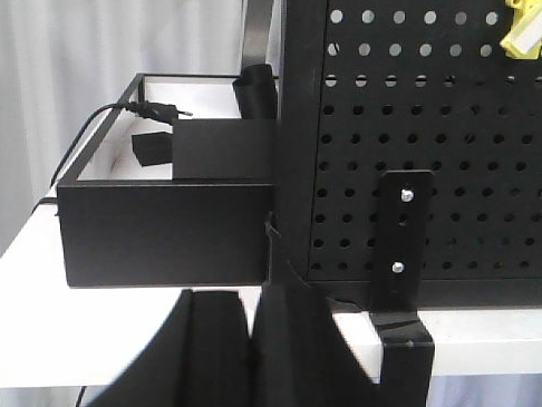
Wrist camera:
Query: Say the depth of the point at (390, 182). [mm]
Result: Around 313 millimeters.
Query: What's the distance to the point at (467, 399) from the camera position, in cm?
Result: Around 134.7 centimeters.
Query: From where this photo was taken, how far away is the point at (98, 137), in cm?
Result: Around 44.5 centimeters.
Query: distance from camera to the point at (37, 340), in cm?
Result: Around 31.8 centimeters.
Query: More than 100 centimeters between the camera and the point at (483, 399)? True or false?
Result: True.
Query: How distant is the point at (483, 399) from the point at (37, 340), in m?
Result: Around 1.248 meters.
